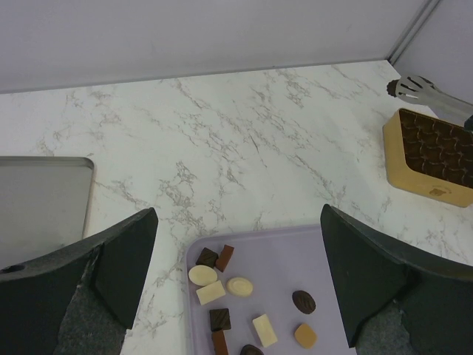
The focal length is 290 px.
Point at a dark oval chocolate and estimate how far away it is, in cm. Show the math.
Position in the image: (303, 299)
Endpoints: (297, 308), (310, 295)
Size in pixels = sqrt((310 - 297)^2 + (308 - 295)^2) = 18 px
Real size ≈ 2.5 cm
Distance = focal length * real size / size in pixels = 290 * 2.5 / 18 = 40.3 cm
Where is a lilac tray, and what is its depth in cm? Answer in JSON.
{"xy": [284, 262], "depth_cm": 45.1}
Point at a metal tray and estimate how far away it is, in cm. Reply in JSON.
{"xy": [45, 190], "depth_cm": 44.4}
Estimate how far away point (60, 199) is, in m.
0.44
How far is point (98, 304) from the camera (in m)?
0.09
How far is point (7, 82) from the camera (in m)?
0.54
